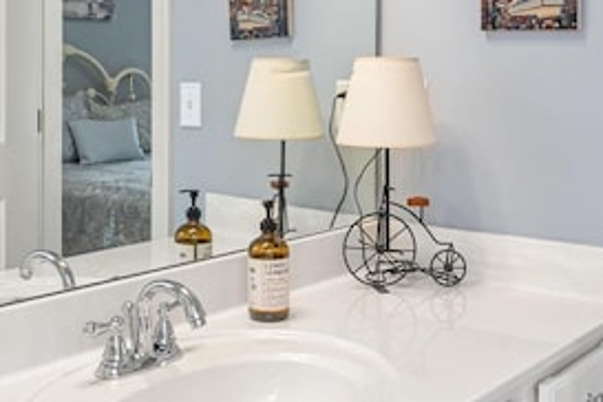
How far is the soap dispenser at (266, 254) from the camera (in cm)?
164.3
